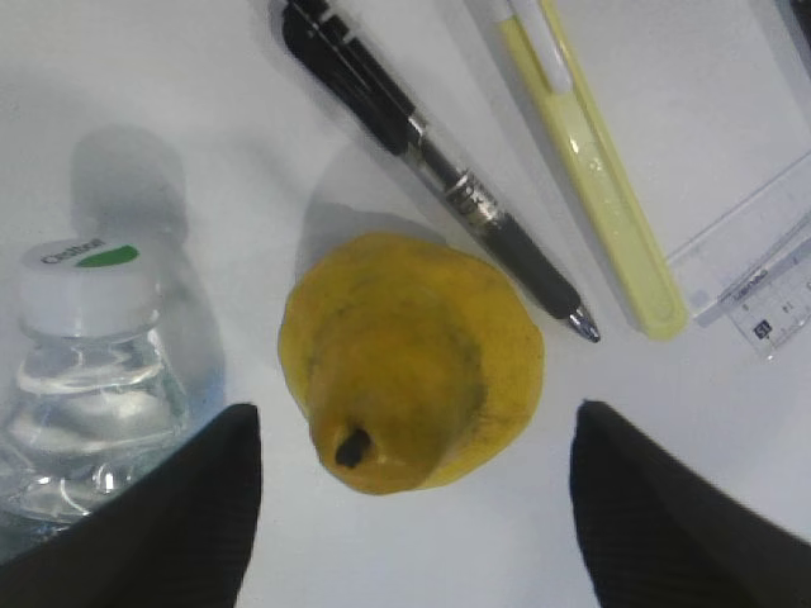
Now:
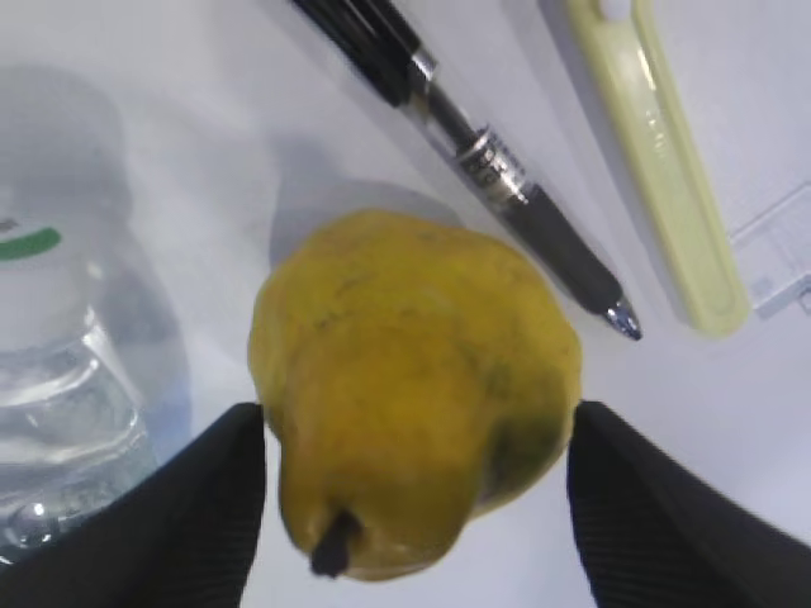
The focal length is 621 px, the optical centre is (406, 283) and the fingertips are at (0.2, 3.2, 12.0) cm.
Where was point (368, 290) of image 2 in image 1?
[375, 287]
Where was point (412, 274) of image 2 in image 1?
[409, 275]
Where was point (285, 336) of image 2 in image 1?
[312, 320]
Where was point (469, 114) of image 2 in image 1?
[453, 160]
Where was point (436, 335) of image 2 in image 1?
[427, 318]
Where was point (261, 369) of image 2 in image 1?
[292, 348]
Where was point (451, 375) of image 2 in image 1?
[437, 345]
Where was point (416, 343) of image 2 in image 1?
[411, 323]
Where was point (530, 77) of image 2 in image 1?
[500, 134]
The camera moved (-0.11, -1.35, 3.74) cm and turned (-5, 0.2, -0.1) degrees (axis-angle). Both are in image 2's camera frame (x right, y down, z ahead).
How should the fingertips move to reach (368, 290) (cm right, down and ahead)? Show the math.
Same point in image 1: (375, 287)
Lens distortion: small
Corrected for the turn = (375, 287) rotated by (5, -0.2, 0.1) degrees = (373, 233)
Shift in y = 233 − 290 = -57 px
Pixels from centre = 233 − 283 = -50 px
Depth = (focal length × move down − pixels from centre × move ahead) ÷ shift = (621 × (-1.35) − (-50) × 3.74) ÷ (-57) = (-838.35 − (-187)) ÷ (-57) = -651.35 ÷ (-57) = 11.4 cm
Right of the camera = (x − centre x) × depth ÷ focal length = (368 − 406) × 11.4 ÷ 621 = -0.7 cm
Down from the camera = (y − centre y) × depth ÷ focal length = (290 − 283) × 11.4 ÷ 621 = 0.1 cm
From the fingertips = (right, down, depth) − fingertips = (-0.7, 0.1, 11.4) − (0.2, 3.2, 12.0) = (-0.9, -3.1, -0.6) cm
Between the fingers? no
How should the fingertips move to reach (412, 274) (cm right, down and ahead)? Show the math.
Same point in image 1: (409, 275)
Lens distortion: small
Corrected for the turn = (409, 275) rotated by (5, -0.2, 0.1) degrees = (407, 221)
Shift in y = 221 − 274 = -53 px
Pixels from centre = 221 − 283 = -62 px
Depth = (focal length × move down − pixels from centre × move ahead) ÷ shift = (621 × (-1.35) − (-62) × 3.74) ÷ (-53) = (-838.35 − (-231.88)) ÷ (-53) = -606.47 ÷ (-53) = 11.4 cm
Right of the camera = (x − centre x) × depth ÷ focal length = (412 − 406) × 11.4 ÷ 621 = 0.1 cm
Down from the camera = (y − centre y) × depth ÷ focal length = (274 − 283) × 11.4 ÷ 621 = -0.2 cm
From the fingertips = (right, down, depth) − fingertips = (0.1, -0.2, 11.4) − (0.2, 3.2, 12.0) = (-0.1, -3.4, -0.6) cm
Between the fingers? no
